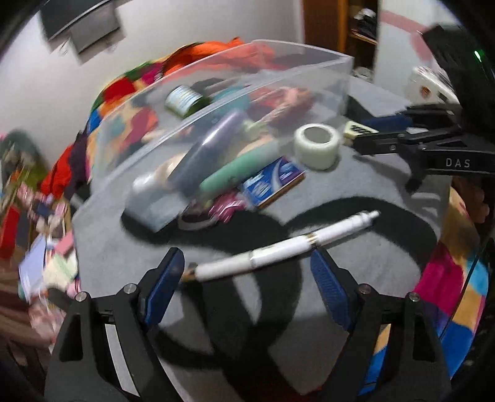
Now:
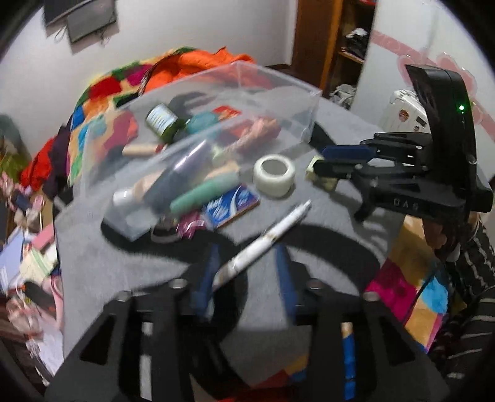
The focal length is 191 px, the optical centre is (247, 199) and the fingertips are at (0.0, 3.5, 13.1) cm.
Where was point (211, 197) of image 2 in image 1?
[249, 172]
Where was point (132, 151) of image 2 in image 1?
[152, 137]
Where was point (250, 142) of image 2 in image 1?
[285, 113]
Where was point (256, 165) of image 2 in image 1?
[296, 134]
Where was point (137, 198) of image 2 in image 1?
[161, 181]
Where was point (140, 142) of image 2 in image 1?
[161, 129]
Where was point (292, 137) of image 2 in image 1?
[327, 110]
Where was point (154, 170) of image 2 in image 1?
[180, 150]
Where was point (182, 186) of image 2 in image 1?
[213, 164]
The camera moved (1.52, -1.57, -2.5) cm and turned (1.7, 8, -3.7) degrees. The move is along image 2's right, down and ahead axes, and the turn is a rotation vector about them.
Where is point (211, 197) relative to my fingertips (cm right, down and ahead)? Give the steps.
Same point in image 1: (249, 172)
Lens distortion: small
Without the rotation = (249, 172) rotated by (-1.7, -8, 3.7) degrees = (224, 177)
Shift in y = 177 - 197 = -20 px
Pixels from centre = 177 - 199 = -22 px
Depth = (focal length * move down - pixels from centre * move ahead) / shift = (191 * (-1.57) - (-22) * (-2.5)) / (-20) = (-299.87 - 55) / (-20) = -354.87 / (-20) = 17.7 cm
Right of the camera = (x - centre x) * depth / focal length = (211 - 247) * 17.7 / 191 = -3.3 cm
Down from the camera = (y - centre y) * depth / focal length = (197 - 199) * 17.7 / 191 = -0.2 cm
Offset = (right, down, depth) - fingertips = (-3.3, -0.2, 17.7) - (0.0, 3.5, 13.1) = (-3.3, -3.7, 4.6) cm
Between the fingers? no
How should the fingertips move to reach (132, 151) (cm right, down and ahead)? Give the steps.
Same point in image 1: (152, 137)
Lens distortion: significant, but it mostly cancels in the depth
Without the rotation = (152, 137) rotated by (-1.7, -8, 3.7) degrees = (122, 131)
Shift in y = 131 - 151 = -20 px
Pixels from centre = 131 - 199 = -68 px
Depth = (focal length * move down - pixels from centre * move ahead) / shift = (191 * (-1.57) - (-68) * (-2.5)) / (-20) = (-299.87 - 170) / (-20) = -469.87 / (-20) = 23.5 cm
Right of the camera ≈ -16.9 cm
Down from the camera ≈ -7.0 cm
Offset = (right, down, depth) - fingertips = (-16.9, -7.0, 23.5) - (0.0, 3.5, 13.1) = (-16.9, -10.5, 10.4) cm
Between the fingers? no
